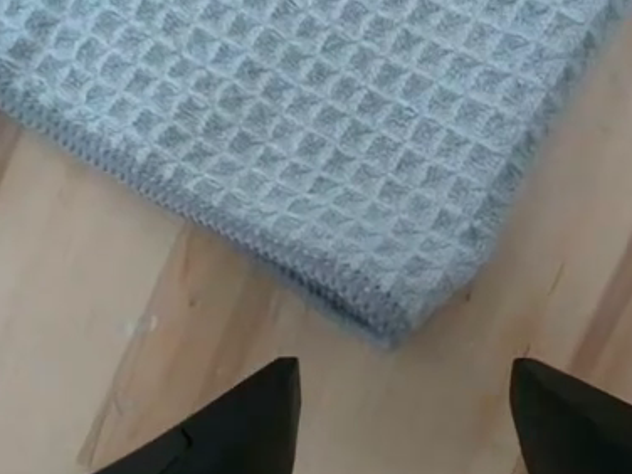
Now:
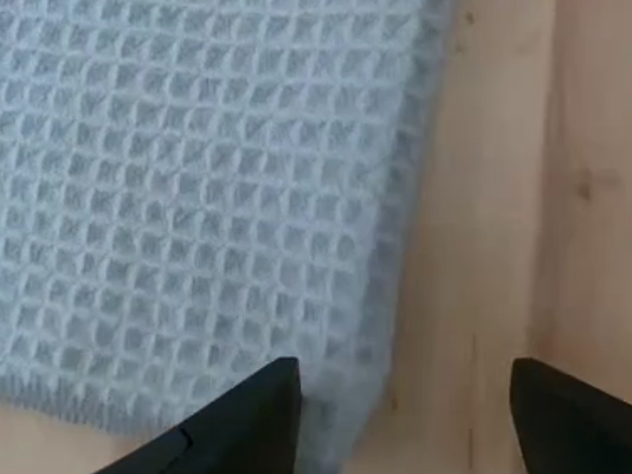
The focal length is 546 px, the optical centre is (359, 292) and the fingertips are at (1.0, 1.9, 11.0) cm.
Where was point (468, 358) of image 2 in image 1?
[547, 289]
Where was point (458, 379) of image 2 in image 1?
[531, 303]
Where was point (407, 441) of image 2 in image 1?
[466, 341]
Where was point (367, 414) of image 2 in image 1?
[454, 289]
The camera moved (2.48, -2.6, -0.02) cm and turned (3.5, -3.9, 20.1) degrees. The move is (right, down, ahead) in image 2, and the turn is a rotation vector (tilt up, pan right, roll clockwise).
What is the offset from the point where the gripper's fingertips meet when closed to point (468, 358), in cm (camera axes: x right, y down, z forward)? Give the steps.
In image 1: (547, 289)
Lens distortion: small
With the camera's turn undone = (547, 289) rotated by (-3.5, 3.9, -20.1) degrees = (581, 249)
Shift in x = 581 - 468 = 113 px
Pixels from centre = 581 - 359 = 222 px
Depth = (focal length × move right - pixels from centre × move ahead) / shift = (546 × 2.48 - 222 × (-0.02)) / 113 = (1354.08 - (-4.44)) / 113 = 1358.52 / 113 = 12.0 cm
Right of the camera = (x - centre x) × depth / focal length = (468 - 359) × 12.0 / 546 = 2.4 cm
Down from the camera = (y - centre y) × depth / focal length = (358 - 292) × 12.0 / 546 = 1.5 cm
From the fingertips = (right, down, depth) - fingertips = (2.4, 1.5, 12.0) - (1.0, 1.9, 11.0) = (1.4, -0.4, 1.0) cm
Between the fingers? maybe
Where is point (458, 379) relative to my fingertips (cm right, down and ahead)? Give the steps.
In image 1: (531, 303)
Lens distortion: small
With the camera's turn undone = (531, 303) rotated by (-3.5, 3.9, -20.1) degrees = (571, 269)
Shift in x = 571 - 458 = 113 px
Pixels from centre = 571 - 359 = 212 px
Depth = (focal length × move right - pixels from centre × move ahead) / shift = (546 × 2.48 - 212 × (-0.02)) / 113 = (1354.08 - (-4.24)) / 113 = 1358.32 / 113 = 12.0 cm
Right of the camera = (x - centre x) × depth / focal length = (458 - 359) × 12.0 / 546 = 2.2 cm
Down from the camera = (y - centre y) × depth / focal length = (379 - 292) × 12.0 / 546 = 1.9 cm
From the fingertips = (right, down, depth) - fingertips = (2.2, 1.9, 12.0) - (1.0, 1.9, 11.0) = (1.2, 0.0, 1.0) cm
Between the fingers? maybe
